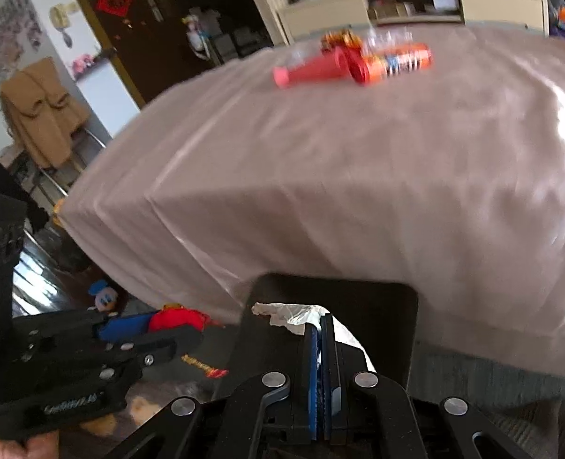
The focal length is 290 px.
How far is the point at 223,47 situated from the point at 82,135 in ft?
4.131

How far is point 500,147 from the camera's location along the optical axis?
5.64 inches

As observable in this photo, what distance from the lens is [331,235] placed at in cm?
22.3

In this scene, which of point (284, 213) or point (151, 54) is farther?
point (151, 54)

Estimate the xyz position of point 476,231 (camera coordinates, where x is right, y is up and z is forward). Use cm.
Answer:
(12.1, 0.1, 15.2)

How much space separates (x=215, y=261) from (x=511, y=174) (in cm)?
30.3

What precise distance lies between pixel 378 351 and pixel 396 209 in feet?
0.462

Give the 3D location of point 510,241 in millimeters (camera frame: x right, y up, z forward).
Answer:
(146, -4, 143)

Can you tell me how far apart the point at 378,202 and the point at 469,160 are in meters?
0.065

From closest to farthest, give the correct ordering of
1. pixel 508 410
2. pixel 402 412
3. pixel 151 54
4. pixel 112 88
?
1. pixel 402 412
2. pixel 508 410
3. pixel 112 88
4. pixel 151 54

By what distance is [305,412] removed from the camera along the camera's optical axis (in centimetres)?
6.6

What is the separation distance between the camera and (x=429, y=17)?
1069 millimetres

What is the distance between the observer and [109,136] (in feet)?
4.993

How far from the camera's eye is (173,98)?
61.0 cm

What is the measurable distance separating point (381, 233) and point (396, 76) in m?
0.190

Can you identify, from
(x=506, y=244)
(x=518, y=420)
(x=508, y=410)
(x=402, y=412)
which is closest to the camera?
(x=402, y=412)

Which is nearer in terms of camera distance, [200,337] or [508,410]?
[200,337]

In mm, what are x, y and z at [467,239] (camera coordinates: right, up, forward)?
(119, -4, 159)

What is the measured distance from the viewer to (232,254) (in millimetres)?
314

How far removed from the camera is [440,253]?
0.600 ft

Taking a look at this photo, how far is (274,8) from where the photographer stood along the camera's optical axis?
129.8 centimetres

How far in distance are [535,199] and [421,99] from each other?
13.6 centimetres

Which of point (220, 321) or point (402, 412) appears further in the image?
point (220, 321)
